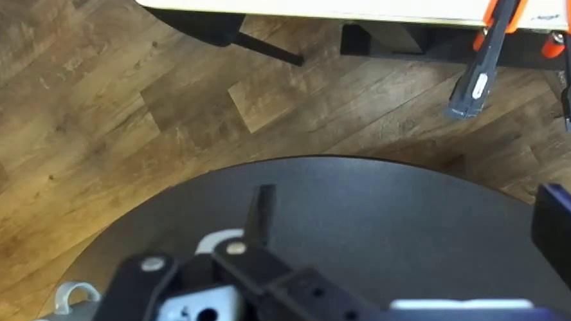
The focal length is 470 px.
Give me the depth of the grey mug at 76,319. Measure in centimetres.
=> Maybe 59.2 centimetres.
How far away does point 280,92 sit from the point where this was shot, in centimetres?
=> 138.5 centimetres or so.
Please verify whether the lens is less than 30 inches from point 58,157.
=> Nope.
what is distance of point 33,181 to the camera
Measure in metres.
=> Point 33,181 sits about 1.749 metres away.
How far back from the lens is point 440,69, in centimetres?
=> Around 121.4 centimetres.
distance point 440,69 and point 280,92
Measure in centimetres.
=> Best guess: 45.8 centimetres.
